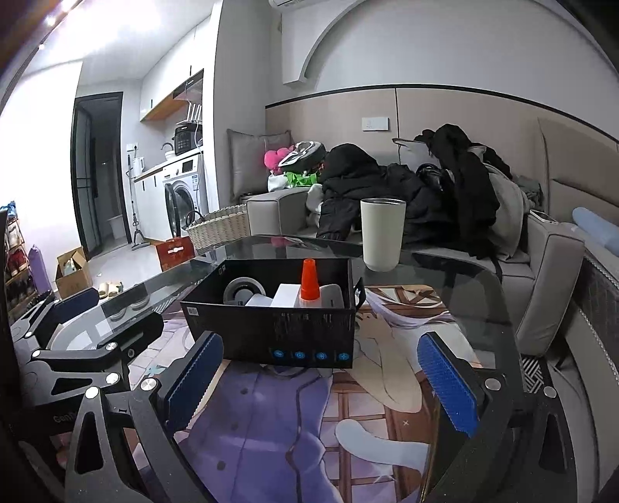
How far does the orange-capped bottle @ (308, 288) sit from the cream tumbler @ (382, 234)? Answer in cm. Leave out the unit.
23.4
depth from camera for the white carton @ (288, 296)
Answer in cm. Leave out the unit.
23.2
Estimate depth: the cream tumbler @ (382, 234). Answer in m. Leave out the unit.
0.401
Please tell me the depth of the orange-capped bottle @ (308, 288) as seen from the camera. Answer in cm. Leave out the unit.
21.4
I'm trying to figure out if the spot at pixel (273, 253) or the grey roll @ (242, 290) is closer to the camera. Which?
grey roll @ (242, 290)
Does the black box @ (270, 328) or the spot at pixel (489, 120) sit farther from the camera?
spot at pixel (489, 120)
